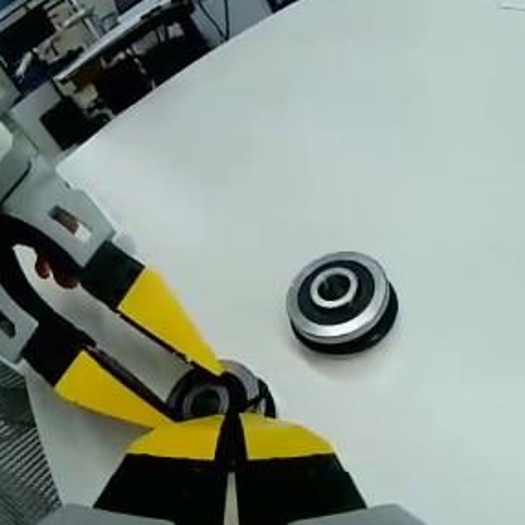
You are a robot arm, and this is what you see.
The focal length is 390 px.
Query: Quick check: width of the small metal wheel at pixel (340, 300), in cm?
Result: I'd say 4.0 centimeters.
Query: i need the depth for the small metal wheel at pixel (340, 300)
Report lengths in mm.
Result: 137 millimeters.
